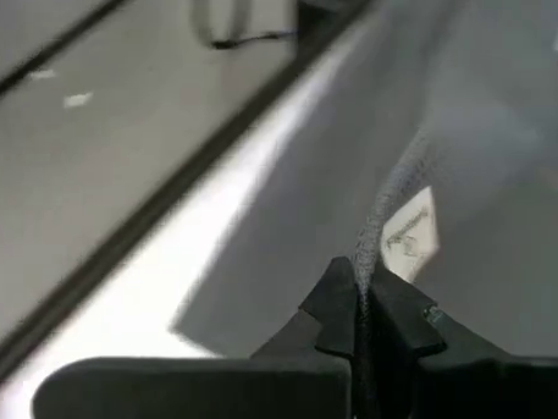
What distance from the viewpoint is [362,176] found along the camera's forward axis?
0.390 m

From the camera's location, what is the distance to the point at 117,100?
146.1 centimetres

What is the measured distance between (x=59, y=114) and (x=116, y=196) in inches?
15.24

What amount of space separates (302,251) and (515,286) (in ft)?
0.661

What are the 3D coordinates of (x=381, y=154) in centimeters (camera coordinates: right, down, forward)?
(10.6, -5.6, 39.8)

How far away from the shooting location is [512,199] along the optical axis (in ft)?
1.228

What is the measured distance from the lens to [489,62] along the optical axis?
43.2cm

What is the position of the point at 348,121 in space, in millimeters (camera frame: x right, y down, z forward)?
(74, -93, 413)

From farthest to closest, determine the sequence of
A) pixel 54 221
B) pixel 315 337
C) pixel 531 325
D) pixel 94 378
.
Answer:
pixel 54 221
pixel 531 325
pixel 315 337
pixel 94 378

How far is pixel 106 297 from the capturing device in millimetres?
360

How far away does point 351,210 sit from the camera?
379 millimetres

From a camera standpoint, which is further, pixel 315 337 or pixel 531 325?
pixel 531 325

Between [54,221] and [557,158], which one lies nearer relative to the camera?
[557,158]

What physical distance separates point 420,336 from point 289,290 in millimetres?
299

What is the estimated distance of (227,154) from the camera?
404 millimetres

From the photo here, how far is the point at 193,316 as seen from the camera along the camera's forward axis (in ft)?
1.154

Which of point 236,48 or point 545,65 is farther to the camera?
point 236,48

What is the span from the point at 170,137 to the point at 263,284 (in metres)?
1.150

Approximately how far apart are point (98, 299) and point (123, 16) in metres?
1.554

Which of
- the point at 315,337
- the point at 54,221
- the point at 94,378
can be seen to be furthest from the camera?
the point at 54,221

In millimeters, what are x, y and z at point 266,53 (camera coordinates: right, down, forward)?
(-43, -595, 1521)

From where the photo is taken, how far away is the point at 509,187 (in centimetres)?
37.8

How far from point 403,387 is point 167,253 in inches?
13.01
